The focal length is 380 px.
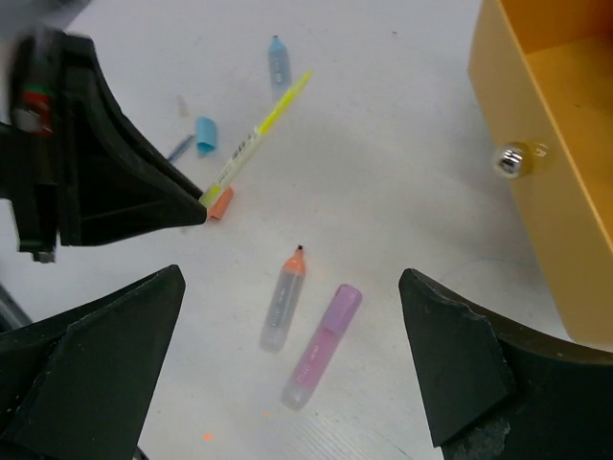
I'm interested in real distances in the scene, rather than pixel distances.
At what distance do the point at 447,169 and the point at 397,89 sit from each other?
0.114 metres

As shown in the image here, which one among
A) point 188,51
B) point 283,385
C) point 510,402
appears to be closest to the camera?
point 510,402

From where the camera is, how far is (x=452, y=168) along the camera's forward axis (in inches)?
14.85

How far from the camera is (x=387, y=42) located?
446mm

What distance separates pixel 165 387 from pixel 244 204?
20.7cm

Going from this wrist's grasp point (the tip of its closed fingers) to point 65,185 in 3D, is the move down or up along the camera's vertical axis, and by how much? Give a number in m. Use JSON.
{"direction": "up", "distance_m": 0.041}

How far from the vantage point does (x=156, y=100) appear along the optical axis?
50.8 cm

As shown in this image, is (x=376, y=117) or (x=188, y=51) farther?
(x=188, y=51)

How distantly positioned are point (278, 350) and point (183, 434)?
0.122 metres

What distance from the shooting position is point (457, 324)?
9.8 centimetres

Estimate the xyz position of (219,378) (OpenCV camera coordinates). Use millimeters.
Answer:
(-85, 140, 366)

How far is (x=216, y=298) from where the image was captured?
1.293ft

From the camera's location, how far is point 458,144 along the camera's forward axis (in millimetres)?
383

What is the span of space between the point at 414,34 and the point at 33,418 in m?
0.494

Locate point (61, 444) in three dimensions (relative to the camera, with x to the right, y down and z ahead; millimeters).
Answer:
(-53, 45, 80)

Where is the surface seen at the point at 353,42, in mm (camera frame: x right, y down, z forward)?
(58, -237, 458)

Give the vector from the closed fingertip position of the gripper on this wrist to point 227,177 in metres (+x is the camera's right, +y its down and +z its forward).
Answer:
(-0.046, -0.054, 0.096)

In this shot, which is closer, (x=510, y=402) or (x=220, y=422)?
(x=510, y=402)

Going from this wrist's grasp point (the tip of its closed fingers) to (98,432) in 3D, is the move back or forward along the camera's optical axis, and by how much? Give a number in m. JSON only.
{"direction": "back", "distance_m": 0.058}

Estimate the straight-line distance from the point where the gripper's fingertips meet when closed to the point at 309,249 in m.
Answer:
0.237

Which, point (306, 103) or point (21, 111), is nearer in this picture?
point (21, 111)

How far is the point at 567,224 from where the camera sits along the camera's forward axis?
19.4cm

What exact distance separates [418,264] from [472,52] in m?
0.182

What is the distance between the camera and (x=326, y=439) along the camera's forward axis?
1.072ft

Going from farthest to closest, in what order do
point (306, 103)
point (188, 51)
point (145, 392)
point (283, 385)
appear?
point (188, 51), point (306, 103), point (283, 385), point (145, 392)

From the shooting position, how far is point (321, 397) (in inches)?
13.33

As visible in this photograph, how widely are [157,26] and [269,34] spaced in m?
0.190
